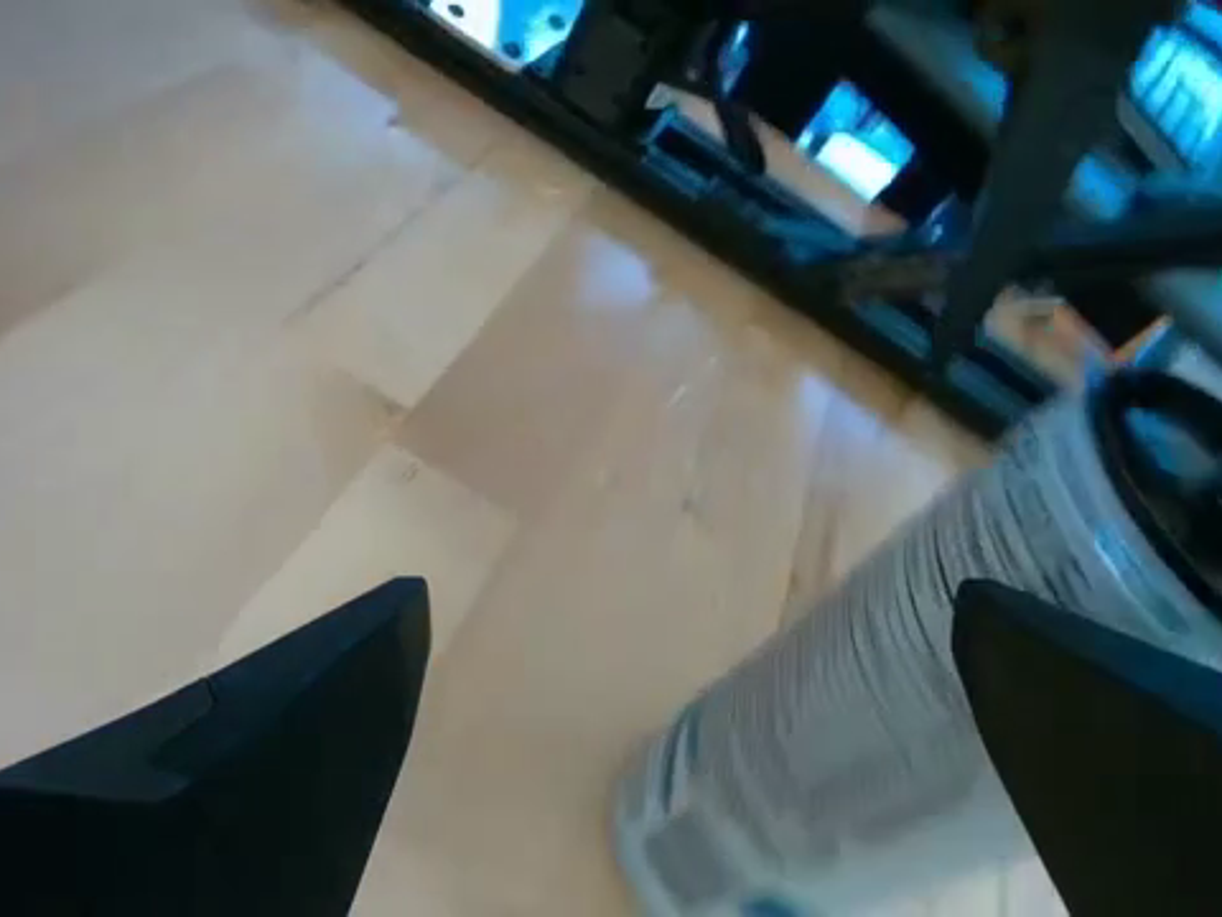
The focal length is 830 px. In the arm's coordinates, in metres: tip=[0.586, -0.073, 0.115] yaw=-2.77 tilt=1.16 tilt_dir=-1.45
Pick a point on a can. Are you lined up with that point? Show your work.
Can: at (813, 801)
Going straight down, the gripper lands at: (412, 858)
Gap right in the picture ≈ 0.053 m
Gap up in the picture ≈ -0.001 m
Picture right, in the arm's axes = (cos(yaw), sin(yaw)) = (cos(-2.77), sin(-2.77)) = (-0.932, -0.363)
Picture up, in the arm's axes = (-sin(yaw), cos(yaw)) = (0.363, -0.932)
Move = gap right × picture right + gap up × picture up = 0.053 × (-0.932, -0.363) + (-0.001) × (0.363, -0.932) = (-0.050, -0.018) m
Goal = tip + move = (0.586, -0.073) + (-0.050, -0.018) = (0.536, -0.091) m
Length of the move = √((-0.050)² + (-0.018)²) = 0.053 m
Lined up (within 0.02 m)? 0.053 ≥ 0.02, so no
